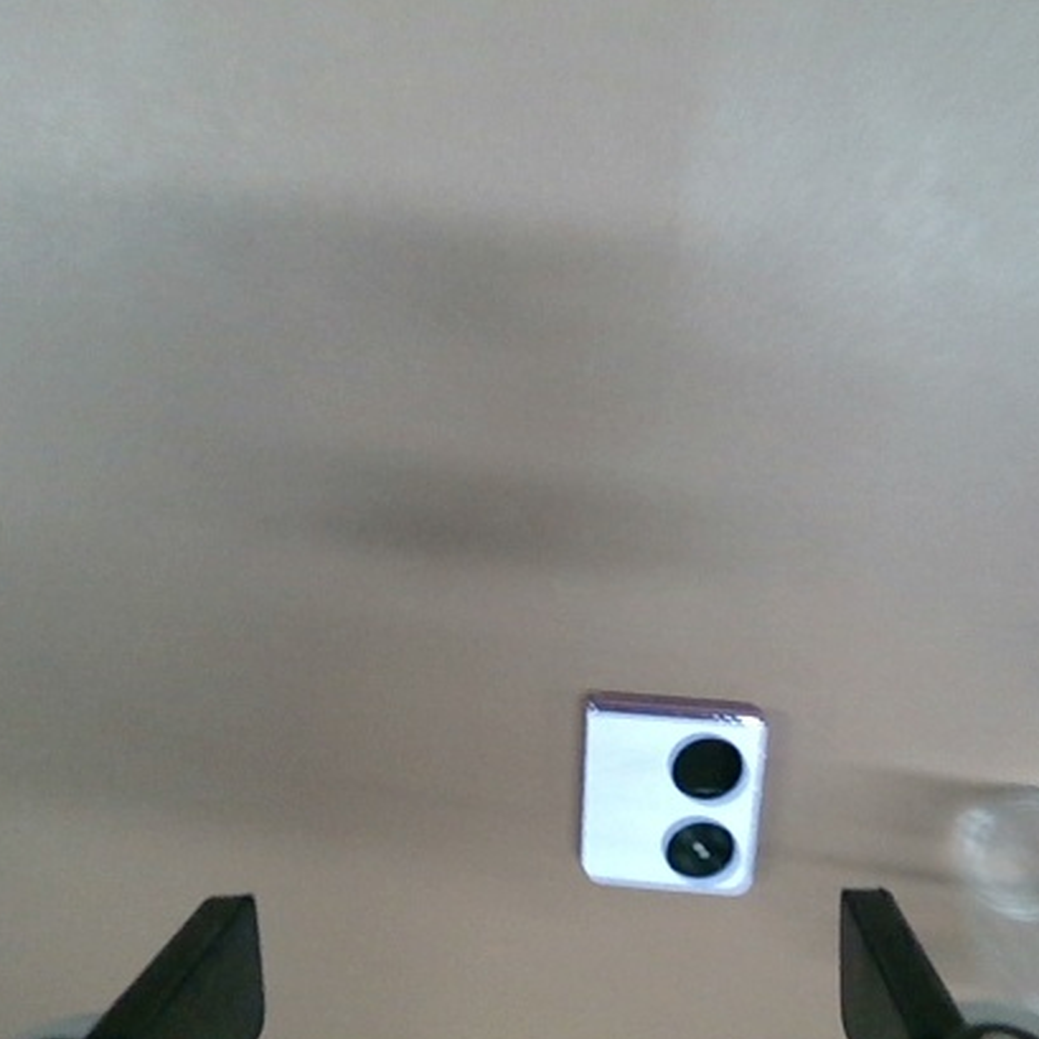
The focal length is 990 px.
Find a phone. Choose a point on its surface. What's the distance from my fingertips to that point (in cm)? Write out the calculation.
Where the fingertips would meet: pixel (551, 908), depth ~ 16.4 cm
Phone: pixel (674, 793), depth ~ 42.1 cm
Ahead = object depth - fingertip depth = 42.1 - 16.4 = 25.7 cm
Right of the fingertips ~ 3.6 cm
Down from the fingertips ~ 4.5 cm
Distance = sqrt(ahead**2 + right**2 + down**2) = sqrt(25.7**2 + 3.6**2 + 4.5**2) = 26.3 cm
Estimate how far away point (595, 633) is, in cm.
41.2
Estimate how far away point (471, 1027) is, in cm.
48.3
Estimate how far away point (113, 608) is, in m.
0.433
